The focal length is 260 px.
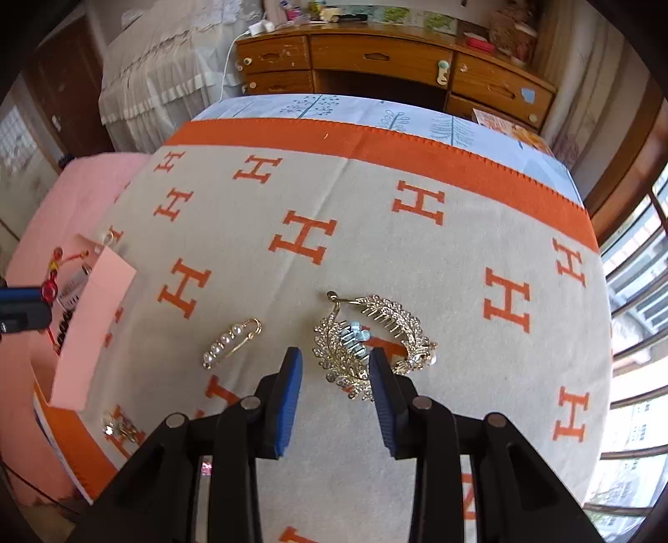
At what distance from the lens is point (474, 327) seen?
0.532 feet

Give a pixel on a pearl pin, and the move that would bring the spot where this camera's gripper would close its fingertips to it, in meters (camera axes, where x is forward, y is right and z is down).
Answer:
(231, 343), offset (0.038, -0.073, 0.002)

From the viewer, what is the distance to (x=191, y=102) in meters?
0.849

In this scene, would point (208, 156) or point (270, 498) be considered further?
point (208, 156)

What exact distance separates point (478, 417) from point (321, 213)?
0.200 m

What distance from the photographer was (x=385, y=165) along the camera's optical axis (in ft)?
0.781

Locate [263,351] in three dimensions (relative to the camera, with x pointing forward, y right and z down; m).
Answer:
(0.165, -0.048, 0.043)

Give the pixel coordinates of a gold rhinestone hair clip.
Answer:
[368,343]

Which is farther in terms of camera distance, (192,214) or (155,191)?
(155,191)

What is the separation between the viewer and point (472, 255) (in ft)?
0.614

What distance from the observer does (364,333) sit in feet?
0.515

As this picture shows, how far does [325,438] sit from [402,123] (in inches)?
14.11

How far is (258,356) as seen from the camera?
164 mm

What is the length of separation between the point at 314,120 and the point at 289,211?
17.2cm

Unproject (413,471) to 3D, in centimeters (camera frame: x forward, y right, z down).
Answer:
(12.4, 4.9, 11.5)

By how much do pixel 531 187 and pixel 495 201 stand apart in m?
0.082

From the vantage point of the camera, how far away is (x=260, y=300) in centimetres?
18.1

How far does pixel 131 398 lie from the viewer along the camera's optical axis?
0.492 feet

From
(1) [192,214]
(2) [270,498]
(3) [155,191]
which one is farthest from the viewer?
(3) [155,191]
